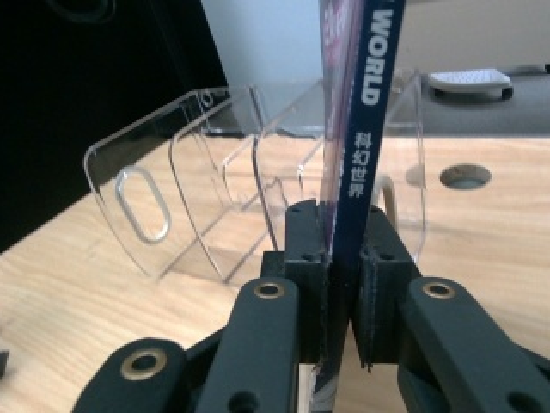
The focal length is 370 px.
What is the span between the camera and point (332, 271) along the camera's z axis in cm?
8.0

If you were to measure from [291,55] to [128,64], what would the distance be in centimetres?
71.0

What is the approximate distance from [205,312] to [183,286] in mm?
49

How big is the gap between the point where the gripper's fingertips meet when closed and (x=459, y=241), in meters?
0.242

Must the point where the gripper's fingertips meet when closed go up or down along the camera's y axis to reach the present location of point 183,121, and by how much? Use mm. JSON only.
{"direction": "up", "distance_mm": 94}

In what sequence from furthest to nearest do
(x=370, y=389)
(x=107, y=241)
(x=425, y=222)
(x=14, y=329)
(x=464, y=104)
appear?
(x=464, y=104) → (x=107, y=241) → (x=14, y=329) → (x=425, y=222) → (x=370, y=389)

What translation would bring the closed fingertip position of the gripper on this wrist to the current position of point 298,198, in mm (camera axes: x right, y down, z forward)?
(2, -12, 175)

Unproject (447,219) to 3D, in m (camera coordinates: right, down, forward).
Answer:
(0.158, 0.012, 0.332)

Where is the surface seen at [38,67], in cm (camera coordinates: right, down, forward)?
(-83.4, -49.0, 136.8)

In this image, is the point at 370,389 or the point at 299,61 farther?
the point at 299,61

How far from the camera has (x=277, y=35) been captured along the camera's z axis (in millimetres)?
1672

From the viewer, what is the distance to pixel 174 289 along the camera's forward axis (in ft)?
1.204

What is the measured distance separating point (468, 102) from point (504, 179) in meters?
1.747

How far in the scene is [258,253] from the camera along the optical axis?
373mm

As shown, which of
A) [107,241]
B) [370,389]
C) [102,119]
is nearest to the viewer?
[370,389]

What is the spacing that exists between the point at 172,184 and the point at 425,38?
1314mm

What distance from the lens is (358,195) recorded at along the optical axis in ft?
0.238

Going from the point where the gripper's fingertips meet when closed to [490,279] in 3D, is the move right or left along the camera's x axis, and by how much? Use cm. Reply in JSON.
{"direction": "right", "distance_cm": 14.5}

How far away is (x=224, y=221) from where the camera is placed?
1.444 ft

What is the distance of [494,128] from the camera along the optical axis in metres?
1.586

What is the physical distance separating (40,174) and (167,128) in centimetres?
127.4

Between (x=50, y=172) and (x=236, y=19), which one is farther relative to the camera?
(x=236, y=19)

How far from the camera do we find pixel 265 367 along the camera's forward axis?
0.171ft

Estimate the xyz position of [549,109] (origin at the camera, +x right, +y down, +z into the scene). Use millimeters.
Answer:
(1217, -432, 1574)

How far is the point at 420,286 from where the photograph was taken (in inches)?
2.76

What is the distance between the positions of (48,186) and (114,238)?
1.155m
